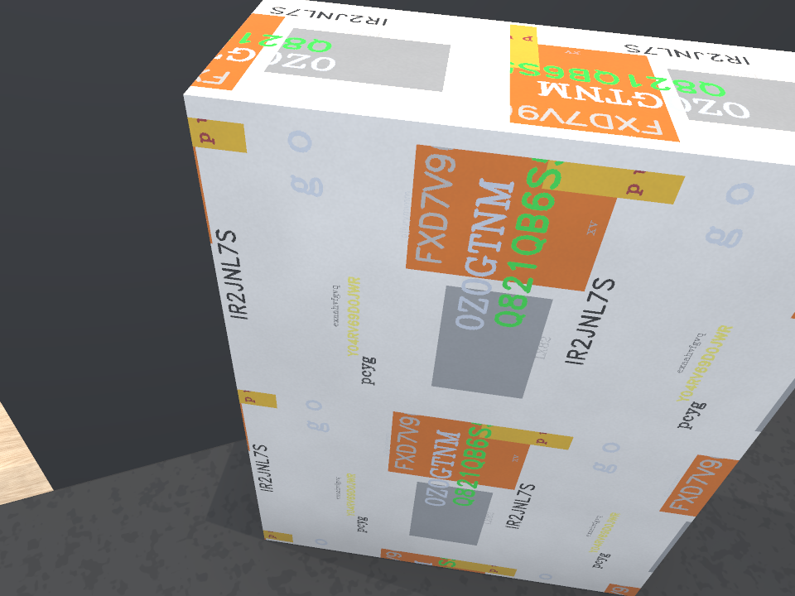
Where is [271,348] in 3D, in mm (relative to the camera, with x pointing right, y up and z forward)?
(-36, -14, 182)

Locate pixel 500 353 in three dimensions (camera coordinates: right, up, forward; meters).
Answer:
(0.028, -0.015, 0.171)

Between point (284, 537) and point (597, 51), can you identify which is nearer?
point (597, 51)

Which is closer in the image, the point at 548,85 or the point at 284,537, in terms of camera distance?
the point at 548,85

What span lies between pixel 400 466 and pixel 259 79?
133 mm

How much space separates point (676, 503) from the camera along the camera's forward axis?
8.18 inches

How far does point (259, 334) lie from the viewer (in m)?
0.178

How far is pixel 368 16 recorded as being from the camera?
16.7 centimetres

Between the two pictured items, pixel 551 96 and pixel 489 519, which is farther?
pixel 489 519

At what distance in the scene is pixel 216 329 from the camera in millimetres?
710

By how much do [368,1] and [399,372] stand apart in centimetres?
43.8

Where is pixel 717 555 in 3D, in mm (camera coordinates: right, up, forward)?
(137, -110, 272)

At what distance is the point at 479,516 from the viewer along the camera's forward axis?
23.0 cm

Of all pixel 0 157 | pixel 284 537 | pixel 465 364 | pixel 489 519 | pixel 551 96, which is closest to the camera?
pixel 551 96

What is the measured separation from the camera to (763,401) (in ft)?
0.558

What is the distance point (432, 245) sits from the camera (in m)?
0.149

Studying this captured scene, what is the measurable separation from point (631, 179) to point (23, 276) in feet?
1.951

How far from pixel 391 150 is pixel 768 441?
0.923 ft

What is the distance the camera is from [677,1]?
639 millimetres

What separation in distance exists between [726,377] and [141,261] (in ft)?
1.846

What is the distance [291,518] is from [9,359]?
51.9cm

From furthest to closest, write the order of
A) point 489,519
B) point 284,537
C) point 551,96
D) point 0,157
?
1. point 0,157
2. point 284,537
3. point 489,519
4. point 551,96

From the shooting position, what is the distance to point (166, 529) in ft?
0.875
